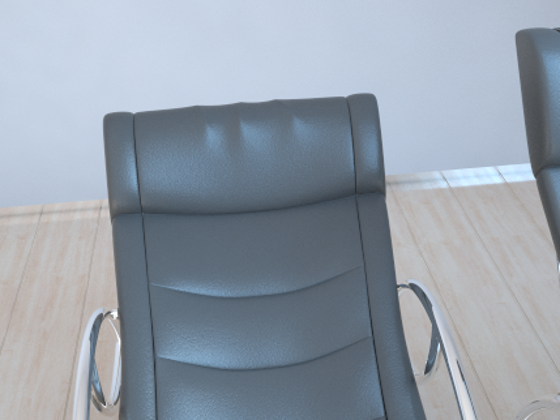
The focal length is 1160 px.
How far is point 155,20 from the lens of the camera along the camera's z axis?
15.4 feet

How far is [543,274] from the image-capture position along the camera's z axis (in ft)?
13.6

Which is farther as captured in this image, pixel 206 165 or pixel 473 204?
pixel 473 204

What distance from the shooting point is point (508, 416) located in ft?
11.0

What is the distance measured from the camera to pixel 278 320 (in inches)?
112

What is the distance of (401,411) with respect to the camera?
265cm

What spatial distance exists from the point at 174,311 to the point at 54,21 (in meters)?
2.21

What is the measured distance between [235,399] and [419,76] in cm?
249

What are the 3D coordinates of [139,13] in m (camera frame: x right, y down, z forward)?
(-0.57, -0.80, 4.68)

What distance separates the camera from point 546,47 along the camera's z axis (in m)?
2.41

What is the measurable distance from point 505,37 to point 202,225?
230 cm

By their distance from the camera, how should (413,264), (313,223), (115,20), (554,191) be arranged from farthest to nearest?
(115,20), (413,264), (313,223), (554,191)

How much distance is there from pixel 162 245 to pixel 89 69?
1.99 m

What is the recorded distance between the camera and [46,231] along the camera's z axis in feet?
15.7

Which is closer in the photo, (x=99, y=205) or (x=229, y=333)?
(x=229, y=333)

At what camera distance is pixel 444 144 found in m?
5.01

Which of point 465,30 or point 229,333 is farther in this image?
point 465,30

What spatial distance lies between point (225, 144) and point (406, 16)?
1.97m

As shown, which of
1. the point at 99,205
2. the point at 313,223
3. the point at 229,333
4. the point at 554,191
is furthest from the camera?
the point at 99,205

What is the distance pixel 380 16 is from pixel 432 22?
0.73ft

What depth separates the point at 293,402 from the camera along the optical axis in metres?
2.71

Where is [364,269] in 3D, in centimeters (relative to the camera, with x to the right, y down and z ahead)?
(21, 15, 288)

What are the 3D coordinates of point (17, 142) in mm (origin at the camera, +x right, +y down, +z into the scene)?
(-1089, -281, 4856)
